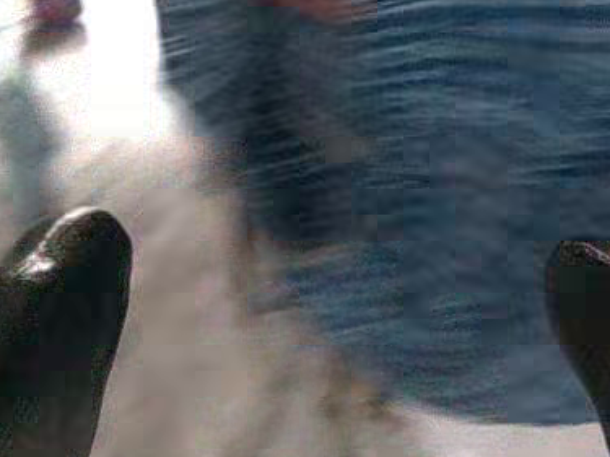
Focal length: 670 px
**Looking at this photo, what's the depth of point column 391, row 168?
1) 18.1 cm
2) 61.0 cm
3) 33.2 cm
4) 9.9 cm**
3

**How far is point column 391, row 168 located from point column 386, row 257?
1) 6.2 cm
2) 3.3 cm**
1

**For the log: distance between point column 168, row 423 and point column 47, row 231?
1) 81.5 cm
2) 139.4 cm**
1

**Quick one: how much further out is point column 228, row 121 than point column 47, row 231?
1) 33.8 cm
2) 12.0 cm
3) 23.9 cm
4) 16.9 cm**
1

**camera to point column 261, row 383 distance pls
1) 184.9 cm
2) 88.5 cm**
2

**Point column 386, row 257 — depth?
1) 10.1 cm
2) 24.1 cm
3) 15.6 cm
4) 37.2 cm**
4

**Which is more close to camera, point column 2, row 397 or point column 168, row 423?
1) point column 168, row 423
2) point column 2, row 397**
2

